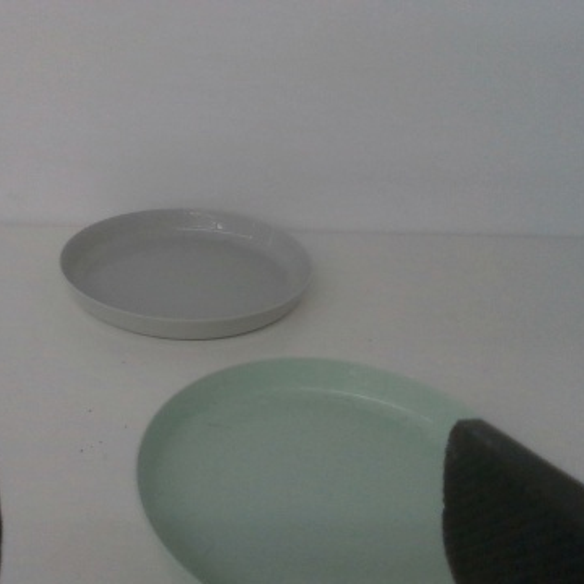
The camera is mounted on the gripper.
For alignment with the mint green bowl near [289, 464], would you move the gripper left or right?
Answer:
right
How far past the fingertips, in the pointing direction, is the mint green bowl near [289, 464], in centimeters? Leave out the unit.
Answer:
22
